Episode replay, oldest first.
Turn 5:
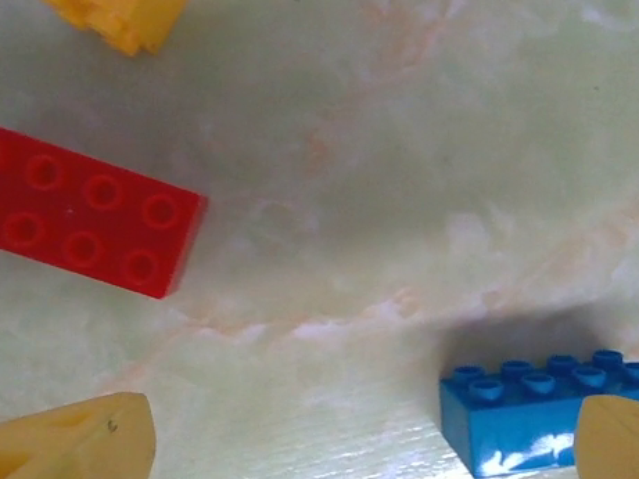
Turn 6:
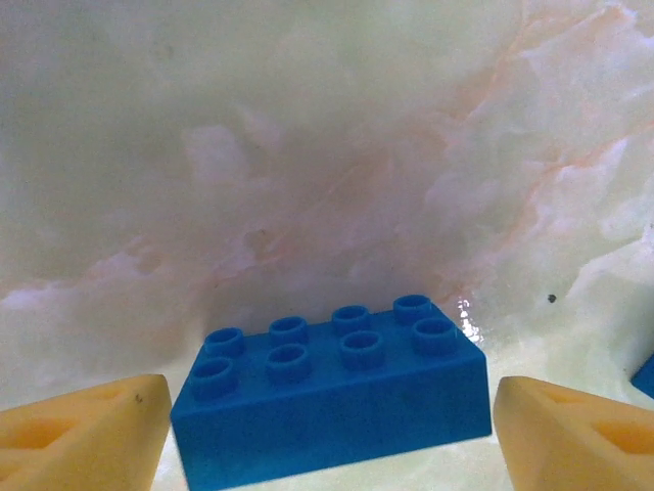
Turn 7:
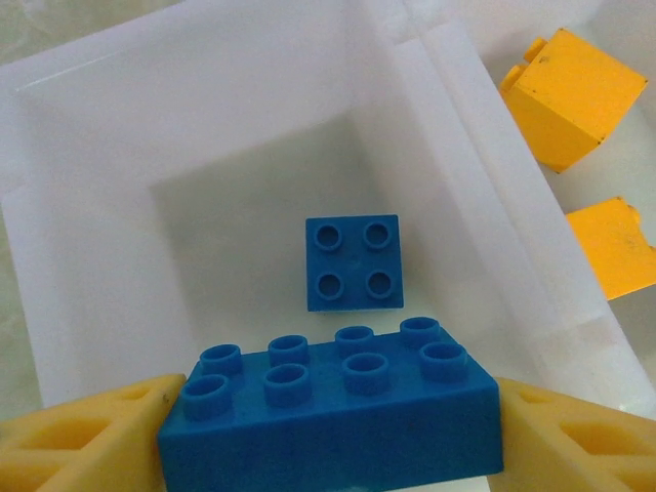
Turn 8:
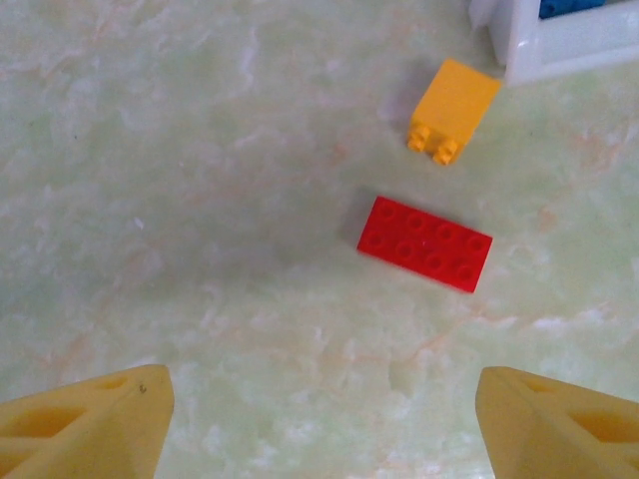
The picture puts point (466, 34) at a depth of 23.9 centimetres.
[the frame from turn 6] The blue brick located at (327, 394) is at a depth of 7.8 centimetres.
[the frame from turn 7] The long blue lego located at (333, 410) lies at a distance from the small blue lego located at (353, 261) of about 6.6 centimetres.
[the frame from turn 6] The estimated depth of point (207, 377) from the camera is 8.0 centimetres.
